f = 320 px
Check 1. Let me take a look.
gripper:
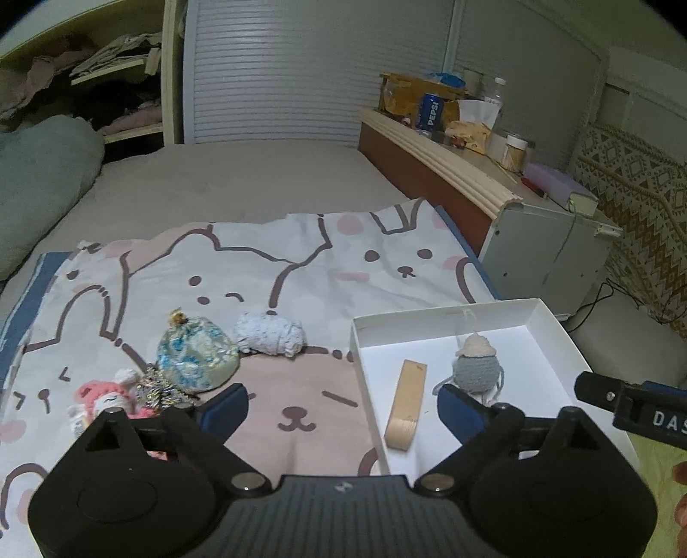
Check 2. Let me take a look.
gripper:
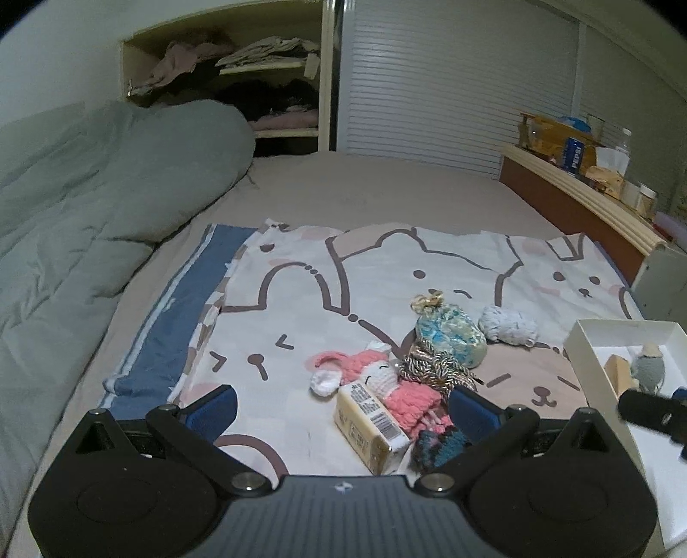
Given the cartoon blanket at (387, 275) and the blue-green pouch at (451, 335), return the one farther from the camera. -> The cartoon blanket
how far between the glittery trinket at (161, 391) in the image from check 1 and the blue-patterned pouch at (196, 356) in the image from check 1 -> 5.5 centimetres
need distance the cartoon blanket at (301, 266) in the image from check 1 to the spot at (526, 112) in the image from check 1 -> 130.7 centimetres
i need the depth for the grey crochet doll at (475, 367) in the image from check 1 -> 30.4 centimetres
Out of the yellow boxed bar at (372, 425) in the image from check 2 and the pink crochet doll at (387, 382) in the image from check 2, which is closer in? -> The yellow boxed bar
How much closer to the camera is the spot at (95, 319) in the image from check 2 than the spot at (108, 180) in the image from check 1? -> 35.4 centimetres
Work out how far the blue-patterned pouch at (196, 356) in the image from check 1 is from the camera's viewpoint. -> 30.5 centimetres
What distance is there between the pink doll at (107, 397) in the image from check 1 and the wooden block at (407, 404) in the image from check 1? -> 28.9 centimetres
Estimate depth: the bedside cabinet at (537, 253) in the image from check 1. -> 47.5 centimetres
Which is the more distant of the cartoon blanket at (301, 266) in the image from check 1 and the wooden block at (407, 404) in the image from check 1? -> The cartoon blanket
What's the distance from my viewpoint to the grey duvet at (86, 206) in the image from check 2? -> 39.6 centimetres
